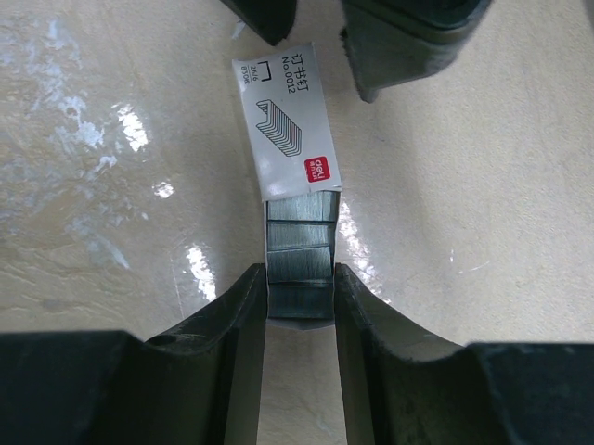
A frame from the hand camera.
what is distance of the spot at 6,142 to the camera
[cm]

about 13.9 centimeters

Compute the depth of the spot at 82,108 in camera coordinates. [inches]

about 5.5 inches

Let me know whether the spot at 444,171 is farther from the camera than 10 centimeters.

yep

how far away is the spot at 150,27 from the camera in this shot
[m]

about 0.141 meters

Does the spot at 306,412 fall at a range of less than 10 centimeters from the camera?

nope

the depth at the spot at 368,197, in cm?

about 15.5 centimeters

